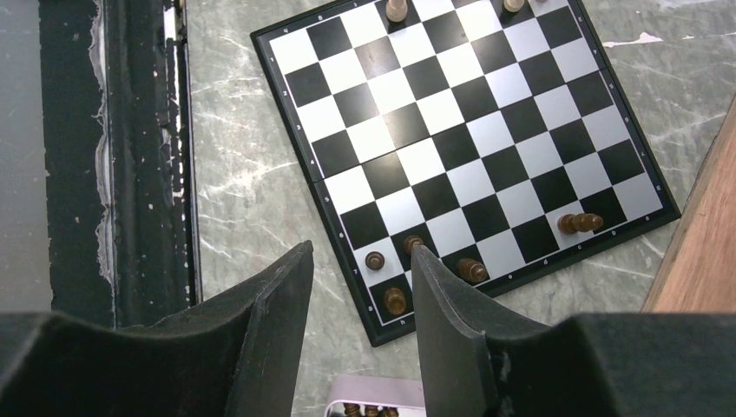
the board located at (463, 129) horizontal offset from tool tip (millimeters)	right 80
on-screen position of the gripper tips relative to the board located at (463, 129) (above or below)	below
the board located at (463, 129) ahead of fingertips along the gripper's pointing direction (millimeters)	171
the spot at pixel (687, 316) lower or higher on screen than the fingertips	lower
